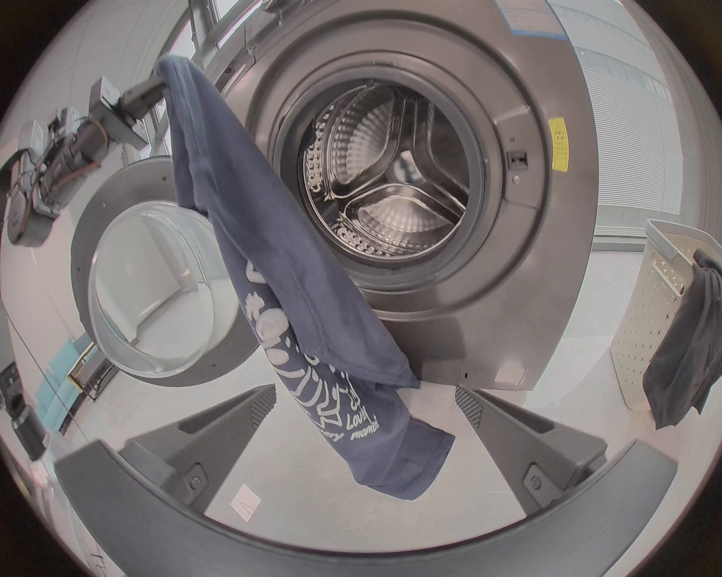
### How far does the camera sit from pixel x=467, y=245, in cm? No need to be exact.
22

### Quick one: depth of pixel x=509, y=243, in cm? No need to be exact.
20

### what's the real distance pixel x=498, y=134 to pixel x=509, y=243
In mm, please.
124

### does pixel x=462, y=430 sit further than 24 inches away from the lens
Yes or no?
No.

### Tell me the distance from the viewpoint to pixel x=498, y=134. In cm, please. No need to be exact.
14

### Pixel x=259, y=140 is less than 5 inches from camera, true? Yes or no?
No.

